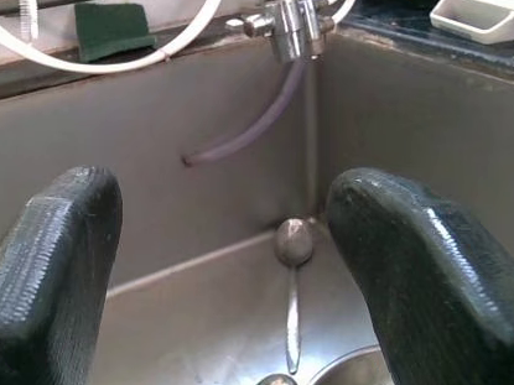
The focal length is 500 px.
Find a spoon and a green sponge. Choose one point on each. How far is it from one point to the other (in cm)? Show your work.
Spoon: pixel (294, 235), depth ≈ 49.3 cm
Green sponge: pixel (112, 30), depth ≈ 43.0 cm
Offset in the image plane ≈ 25.5 cm
Depth offset = 49.3 − 43.0 = 6.3 cm
Straight-line distance = √(offset in the image plane² + depth offset²) = √(25.5² + 6.3²) = 26.3 cm
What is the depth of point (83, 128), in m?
0.41
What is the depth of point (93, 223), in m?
0.08
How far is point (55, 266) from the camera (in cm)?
6.3
